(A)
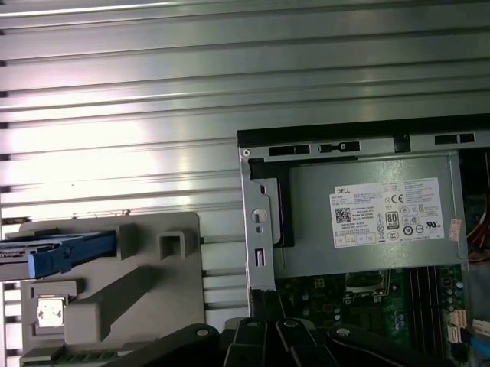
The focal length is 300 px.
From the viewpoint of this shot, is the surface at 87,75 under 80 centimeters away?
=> yes
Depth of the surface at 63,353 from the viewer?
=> Maybe 35.1 centimeters.
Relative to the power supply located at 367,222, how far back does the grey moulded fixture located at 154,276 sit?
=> Close to 15.1 centimeters.
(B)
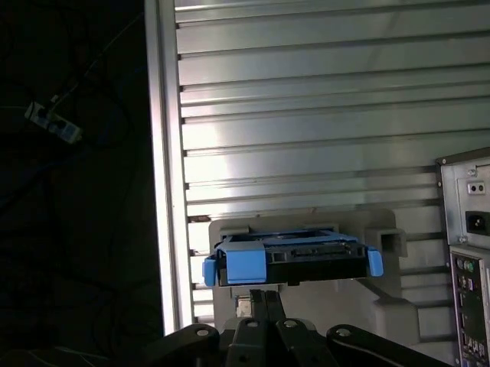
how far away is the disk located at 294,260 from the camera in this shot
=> It's about 20.4 centimeters away.
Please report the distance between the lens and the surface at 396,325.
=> Maybe 21.0 centimeters.
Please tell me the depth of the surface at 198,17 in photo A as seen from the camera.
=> About 38.1 centimeters from the camera.
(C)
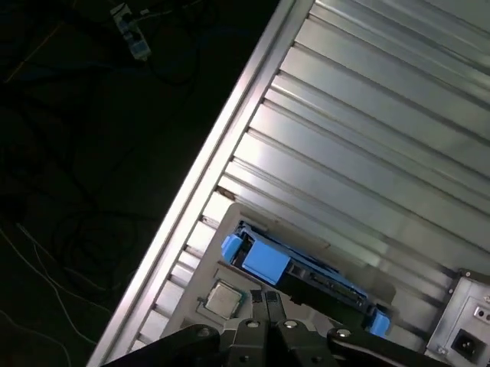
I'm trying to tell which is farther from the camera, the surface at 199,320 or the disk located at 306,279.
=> The surface at 199,320, by depth.
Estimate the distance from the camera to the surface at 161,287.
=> It's about 35.9 centimeters away.
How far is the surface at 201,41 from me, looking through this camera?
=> Somewhere near 121.7 centimeters.
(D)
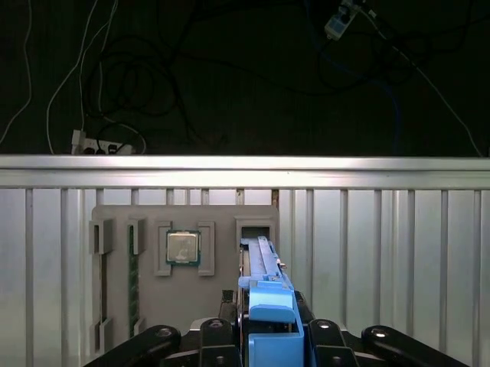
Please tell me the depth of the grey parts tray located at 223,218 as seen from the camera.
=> Somewhere near 33.7 centimeters.
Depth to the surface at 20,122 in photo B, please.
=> Roughly 120.2 centimeters from the viewpoint.
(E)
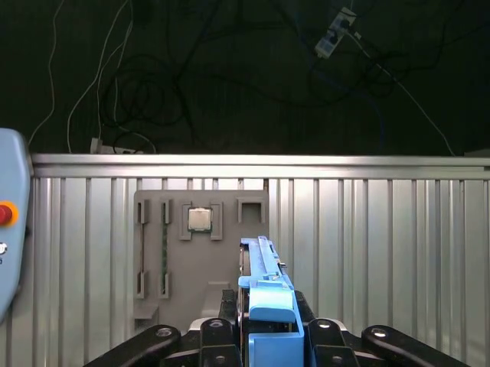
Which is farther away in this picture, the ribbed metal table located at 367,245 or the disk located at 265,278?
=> That's the ribbed metal table.
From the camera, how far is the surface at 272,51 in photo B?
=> 37.0 centimeters from the camera.
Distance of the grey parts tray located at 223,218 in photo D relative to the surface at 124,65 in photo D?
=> Estimated: 107.3 centimeters.
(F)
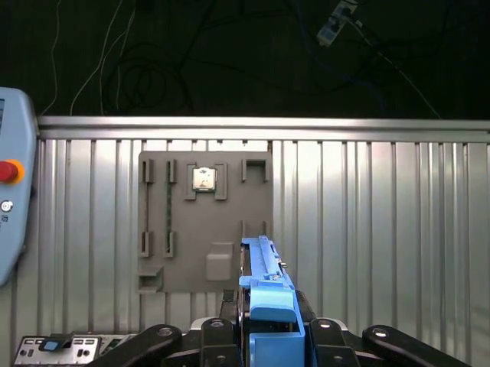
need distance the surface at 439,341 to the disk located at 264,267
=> Just about 48.5 centimeters.
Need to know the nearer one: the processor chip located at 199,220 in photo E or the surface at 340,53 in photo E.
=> I'd say the processor chip located at 199,220 in photo E.
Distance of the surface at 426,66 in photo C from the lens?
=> Around 36.6 centimeters.
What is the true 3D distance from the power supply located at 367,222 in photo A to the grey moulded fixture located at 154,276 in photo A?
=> ~26.0 centimeters
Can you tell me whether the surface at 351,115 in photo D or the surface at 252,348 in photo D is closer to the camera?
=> I'd say the surface at 252,348 in photo D.
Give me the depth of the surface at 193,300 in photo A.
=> I'd estimate 36.1 centimeters.
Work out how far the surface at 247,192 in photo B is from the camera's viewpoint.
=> I'd say 36.3 centimeters.
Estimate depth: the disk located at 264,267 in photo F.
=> 16.5 centimeters.
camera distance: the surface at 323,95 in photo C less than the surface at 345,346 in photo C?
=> no
